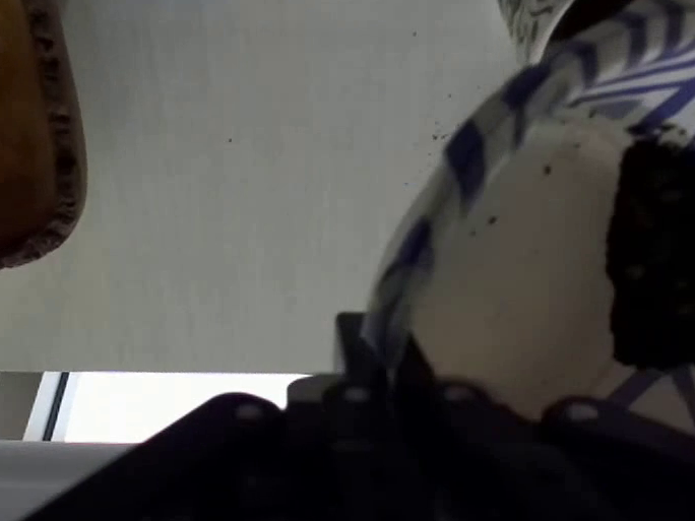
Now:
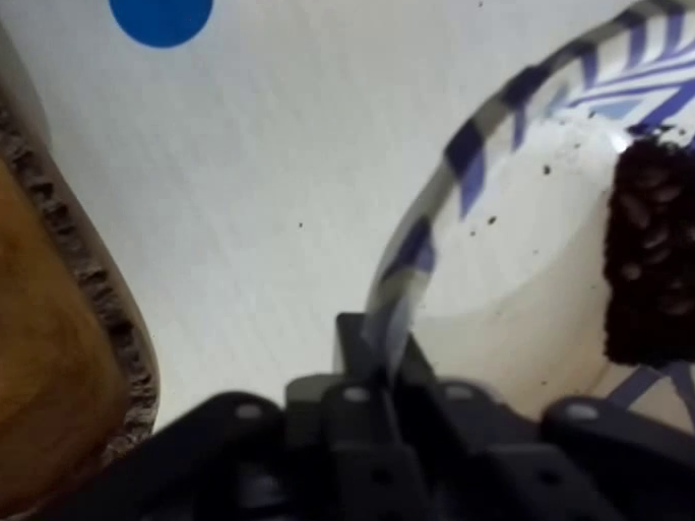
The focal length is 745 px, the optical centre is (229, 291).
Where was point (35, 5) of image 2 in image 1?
out of view
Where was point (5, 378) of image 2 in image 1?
out of view
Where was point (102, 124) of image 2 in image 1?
[109, 7]
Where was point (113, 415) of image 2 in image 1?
[39, 221]
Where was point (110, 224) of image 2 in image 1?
[89, 83]
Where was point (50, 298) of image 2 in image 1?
[25, 119]
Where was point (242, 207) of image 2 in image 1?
[191, 110]
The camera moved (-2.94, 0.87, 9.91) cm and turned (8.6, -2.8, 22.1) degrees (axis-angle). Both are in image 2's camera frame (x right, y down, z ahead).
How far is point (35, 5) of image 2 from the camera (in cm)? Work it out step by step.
Match in image 1: out of view, so can't triangulate
Estimated depth: about 26.0 cm
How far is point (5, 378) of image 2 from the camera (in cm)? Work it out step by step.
Match in image 1: out of view, so can't triangulate
Estimated depth: about 31.0 cm
